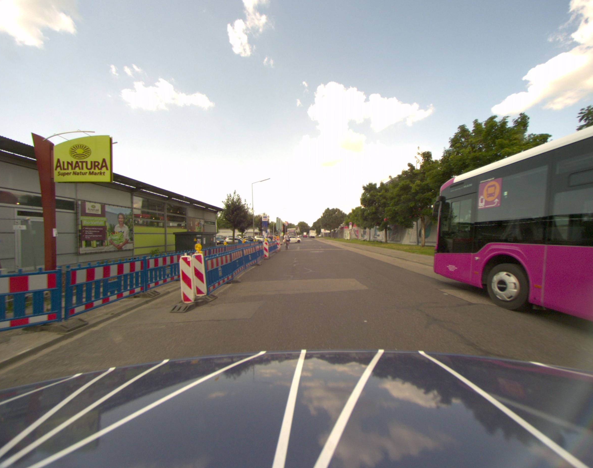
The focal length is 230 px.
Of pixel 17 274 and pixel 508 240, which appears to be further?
pixel 17 274

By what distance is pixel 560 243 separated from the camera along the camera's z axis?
4330 millimetres

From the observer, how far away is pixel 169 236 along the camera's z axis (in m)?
20.0

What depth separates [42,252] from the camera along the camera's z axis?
10.4 metres

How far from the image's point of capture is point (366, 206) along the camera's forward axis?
31.3 meters

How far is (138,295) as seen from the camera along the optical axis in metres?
6.18

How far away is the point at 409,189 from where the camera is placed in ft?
69.9

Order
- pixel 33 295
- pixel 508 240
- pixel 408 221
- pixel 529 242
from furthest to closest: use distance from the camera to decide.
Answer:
1. pixel 408 221
2. pixel 508 240
3. pixel 529 242
4. pixel 33 295

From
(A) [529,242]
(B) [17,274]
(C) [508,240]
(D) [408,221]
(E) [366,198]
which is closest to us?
(A) [529,242]

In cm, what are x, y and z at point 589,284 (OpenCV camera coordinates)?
(425, 73, 316)

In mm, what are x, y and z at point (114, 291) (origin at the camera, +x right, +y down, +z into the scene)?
(-5871, 1860, 7596)

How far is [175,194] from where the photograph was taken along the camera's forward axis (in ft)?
59.7

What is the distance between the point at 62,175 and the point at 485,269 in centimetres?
1345

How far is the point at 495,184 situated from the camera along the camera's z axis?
4.98 meters

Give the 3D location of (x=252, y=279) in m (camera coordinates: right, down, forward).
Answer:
(-1.71, 1.79, 8.99)

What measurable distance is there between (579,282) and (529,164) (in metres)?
2.23

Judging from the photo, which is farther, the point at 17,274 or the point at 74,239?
the point at 74,239

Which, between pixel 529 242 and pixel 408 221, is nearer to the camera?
pixel 529 242

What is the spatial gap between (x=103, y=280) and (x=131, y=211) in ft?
41.2

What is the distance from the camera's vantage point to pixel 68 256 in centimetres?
1148

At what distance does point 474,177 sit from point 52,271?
45.7 ft

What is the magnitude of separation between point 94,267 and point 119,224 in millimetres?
2936

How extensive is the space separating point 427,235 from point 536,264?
22.6 m
